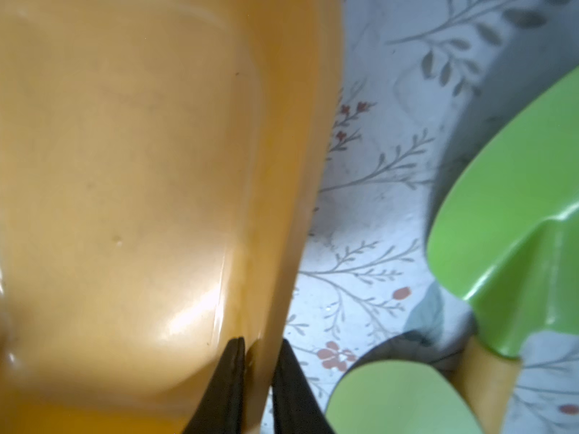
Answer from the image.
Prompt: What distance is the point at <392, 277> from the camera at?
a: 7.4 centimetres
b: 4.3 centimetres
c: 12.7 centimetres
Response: c: 12.7 centimetres

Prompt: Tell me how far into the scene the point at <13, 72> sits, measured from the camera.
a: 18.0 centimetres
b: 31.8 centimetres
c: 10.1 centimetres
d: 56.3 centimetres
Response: c: 10.1 centimetres

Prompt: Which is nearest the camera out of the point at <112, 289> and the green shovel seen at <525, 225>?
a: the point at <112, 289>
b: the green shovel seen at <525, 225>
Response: b: the green shovel seen at <525, 225>

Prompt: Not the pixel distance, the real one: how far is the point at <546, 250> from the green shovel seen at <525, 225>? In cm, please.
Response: 1.1 centimetres.

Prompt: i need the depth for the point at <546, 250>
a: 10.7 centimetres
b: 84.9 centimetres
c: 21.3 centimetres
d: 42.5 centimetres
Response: a: 10.7 centimetres

